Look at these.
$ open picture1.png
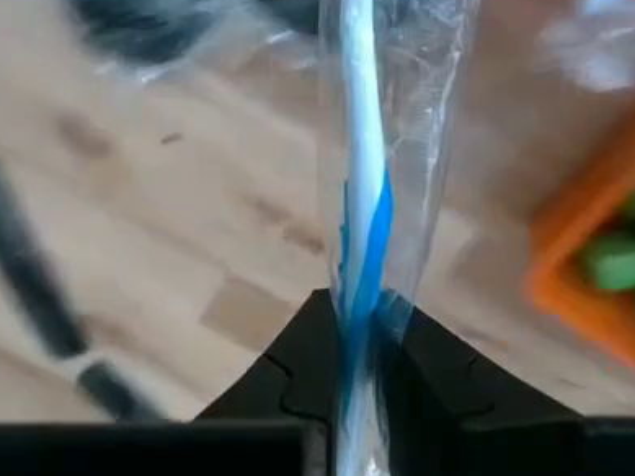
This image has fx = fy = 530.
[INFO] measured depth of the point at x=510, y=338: 29 centimetres
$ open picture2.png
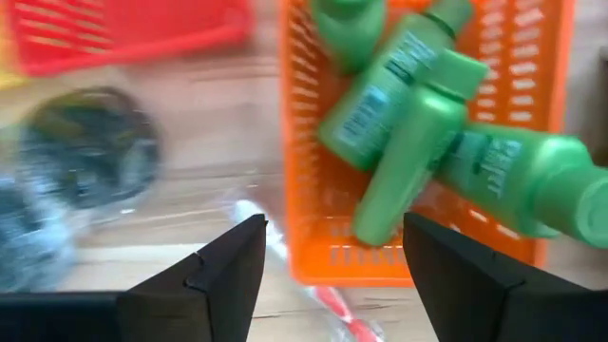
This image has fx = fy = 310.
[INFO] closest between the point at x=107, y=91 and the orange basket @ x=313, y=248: the orange basket @ x=313, y=248
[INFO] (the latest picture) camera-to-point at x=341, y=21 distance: 10 centimetres
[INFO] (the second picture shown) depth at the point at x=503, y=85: 15 centimetres
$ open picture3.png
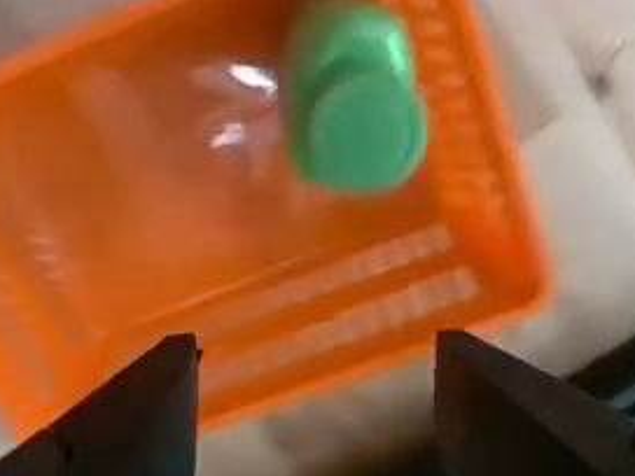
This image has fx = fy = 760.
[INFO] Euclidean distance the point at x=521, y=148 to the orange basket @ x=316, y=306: 8 centimetres
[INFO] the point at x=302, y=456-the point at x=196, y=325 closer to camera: the point at x=196, y=325
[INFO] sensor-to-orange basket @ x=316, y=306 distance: 24 centimetres
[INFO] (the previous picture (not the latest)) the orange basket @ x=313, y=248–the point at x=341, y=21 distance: 11 centimetres
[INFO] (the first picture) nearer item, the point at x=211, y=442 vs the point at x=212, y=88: the point at x=211, y=442
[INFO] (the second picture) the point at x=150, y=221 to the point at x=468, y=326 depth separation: 14 centimetres
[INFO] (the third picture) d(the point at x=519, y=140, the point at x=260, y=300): 10 centimetres
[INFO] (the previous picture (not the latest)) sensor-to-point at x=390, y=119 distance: 16 centimetres
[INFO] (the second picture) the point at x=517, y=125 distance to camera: 14 centimetres
